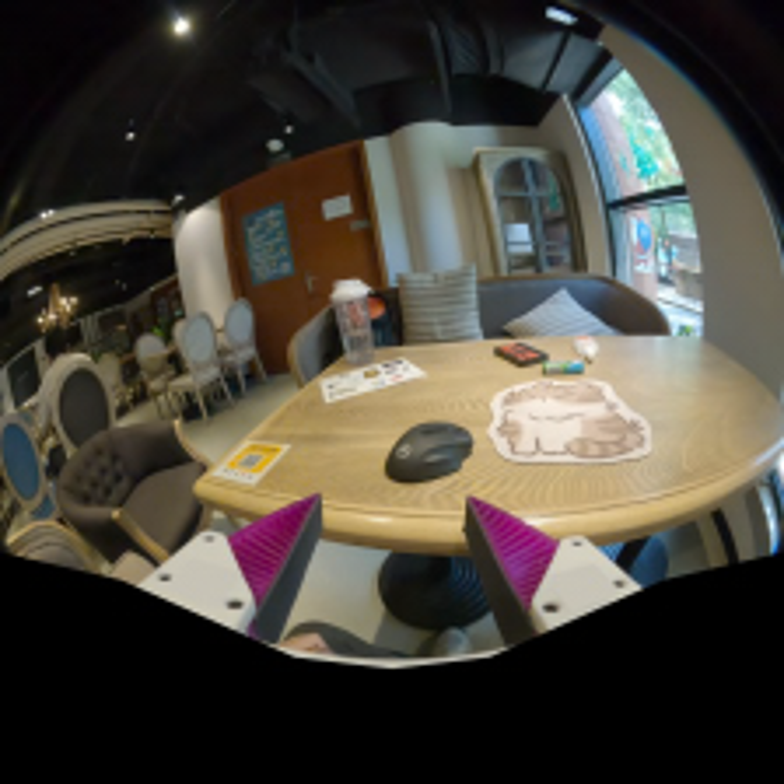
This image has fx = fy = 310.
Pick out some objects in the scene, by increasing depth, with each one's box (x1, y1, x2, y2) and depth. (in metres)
black computer mouse: [385, 424, 472, 483], 0.348 m
cat-shaped mouse pad: [486, 382, 651, 462], 0.411 m
yellow card: [214, 441, 290, 486], 0.446 m
red and black box: [494, 343, 550, 368], 0.635 m
white paper sheet: [322, 357, 424, 402], 0.717 m
clear plastic bottle: [332, 280, 374, 364], 0.728 m
striped cushion: [504, 290, 616, 336], 1.370 m
gray sofa: [287, 273, 672, 385], 1.576 m
striped cushion: [399, 266, 483, 343], 1.593 m
white upholstered chair: [168, 312, 234, 420], 2.440 m
white upholstered chair: [133, 332, 175, 416], 2.649 m
white paper sheet: [322, 196, 354, 220], 2.786 m
white upholstered chair: [220, 298, 266, 392], 2.993 m

